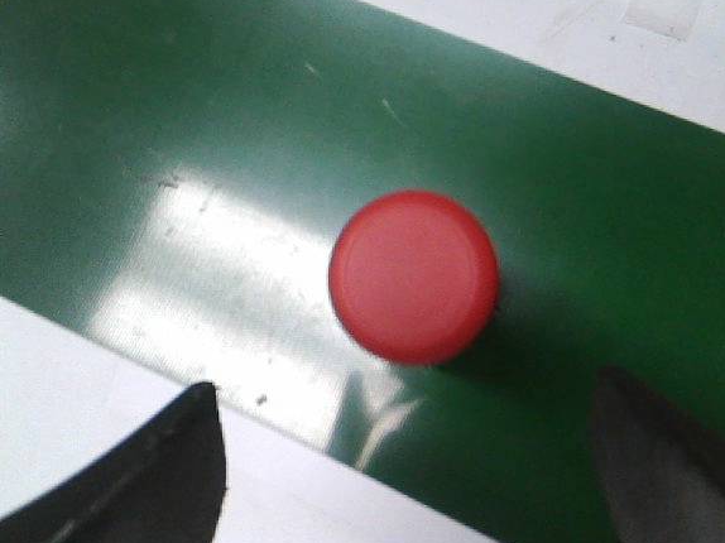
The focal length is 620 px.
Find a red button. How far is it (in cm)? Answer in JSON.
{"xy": [413, 262], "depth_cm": 13.0}
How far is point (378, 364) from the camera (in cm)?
20.8
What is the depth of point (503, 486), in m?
0.20
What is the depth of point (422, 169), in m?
0.21
